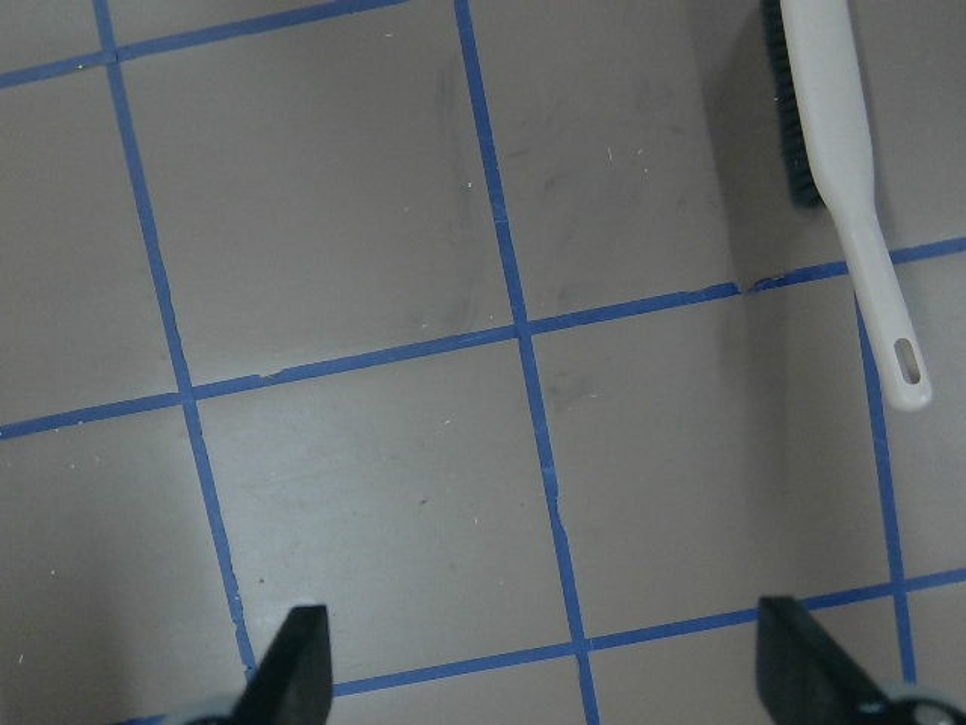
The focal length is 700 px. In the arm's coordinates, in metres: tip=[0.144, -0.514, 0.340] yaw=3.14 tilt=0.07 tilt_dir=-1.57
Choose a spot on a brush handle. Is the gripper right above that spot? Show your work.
Brush handle: pixel (894, 343)
Spot straight below the gripper: (508, 429)
Error right in the image: about 0.228 m
Error up in the image: about 0.055 m
Image right, in the arm's axes = (cos(yaw), sin(yaw)) = (cos(3.14), sin(3.14)) = (-1.000, 0.002)
Image up, in the arm's axes = (-sin(yaw), cos(yaw)) = (-0.002, -1.000)
Move = error right * image right + error up * image up = 0.228 * (-1.000, 0.002) + 0.055 * (-0.002, -1.000) = (-0.228, -0.055) m
Target = tip + move = (0.144, -0.514) + (-0.228, -0.055) = (-0.084, -0.569) m
Length of the move = sqrt((-0.228)^2 + (-0.055)^2) = 0.235 m
Lined up (within 0.02 m)? 0.235 >= 0.02, so no
